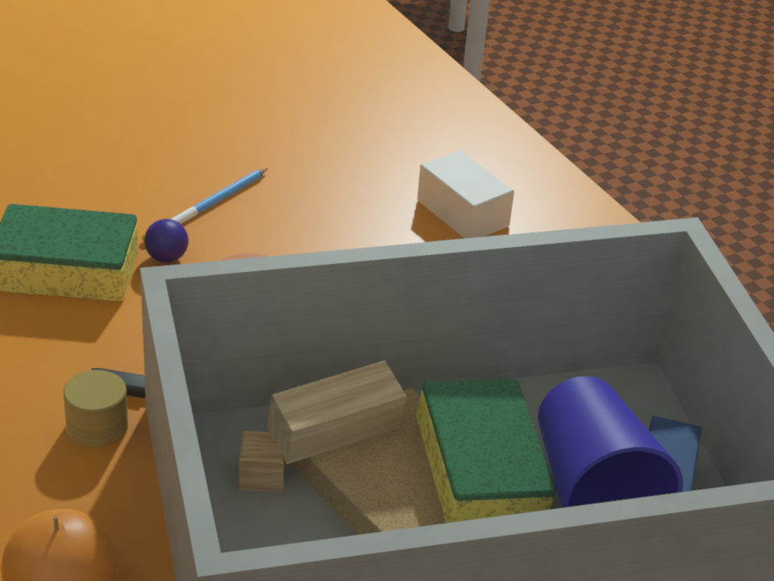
**Question:** I'm curious how long the block at (335,411) is. I need it in inches.
**Answer:** 3.5 inches.

**Question:** Looking at the picture, what's the actual width of the block at (335,411), in inches?
**Answer:** 1.8 inches.

**Question:** How wide is the cylinder, for grasping purposes, in inches?
**Answer:** 1.6 inches.

**Question:** How wide must the gripper open to fit around the cube at (260,462), in inches?
**Answer:** 1.1 inches.

**Question:** How far off is the sponge at (67,252) from whoever took this picture, in inches?
**Answer:** 44.9 inches.

